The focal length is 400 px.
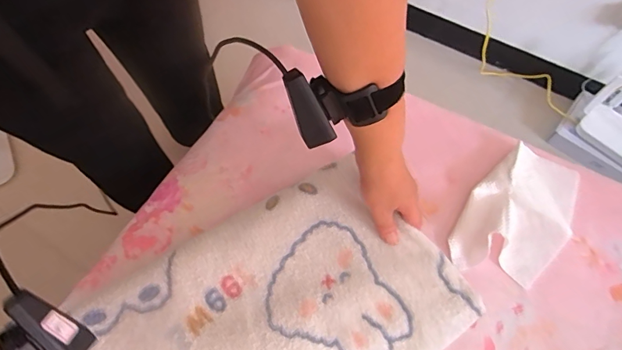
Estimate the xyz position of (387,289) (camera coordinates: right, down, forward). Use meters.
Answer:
(0.083, 0.124, 0.439)

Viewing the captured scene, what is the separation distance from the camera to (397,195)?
1.346 ft

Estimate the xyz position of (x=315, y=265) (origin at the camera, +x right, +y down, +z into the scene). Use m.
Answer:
(0.005, 0.102, 0.452)

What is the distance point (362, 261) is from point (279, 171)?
0.628 feet

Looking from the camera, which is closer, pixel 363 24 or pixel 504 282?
pixel 363 24

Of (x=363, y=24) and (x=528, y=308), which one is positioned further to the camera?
(x=528, y=308)

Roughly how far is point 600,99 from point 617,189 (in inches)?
31.22

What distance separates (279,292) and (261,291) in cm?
2.1

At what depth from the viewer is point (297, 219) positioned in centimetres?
47.0

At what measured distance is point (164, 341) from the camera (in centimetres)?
42.0

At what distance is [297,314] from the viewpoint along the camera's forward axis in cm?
42.8

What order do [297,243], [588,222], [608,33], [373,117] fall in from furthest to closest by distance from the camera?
[608,33] → [588,222] → [297,243] → [373,117]

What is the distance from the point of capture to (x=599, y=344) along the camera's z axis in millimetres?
473

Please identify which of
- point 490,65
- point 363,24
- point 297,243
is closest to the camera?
point 363,24

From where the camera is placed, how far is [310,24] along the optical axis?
313 mm

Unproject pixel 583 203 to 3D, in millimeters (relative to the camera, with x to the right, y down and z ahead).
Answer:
(362, 38, 536)

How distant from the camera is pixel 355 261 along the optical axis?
1.482 ft

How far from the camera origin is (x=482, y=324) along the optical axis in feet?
1.562

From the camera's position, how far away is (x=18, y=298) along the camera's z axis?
0.989ft

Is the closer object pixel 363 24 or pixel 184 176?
pixel 363 24

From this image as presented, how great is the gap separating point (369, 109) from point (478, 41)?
104.5 cm

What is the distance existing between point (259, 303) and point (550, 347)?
1.124ft

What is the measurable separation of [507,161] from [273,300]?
356mm
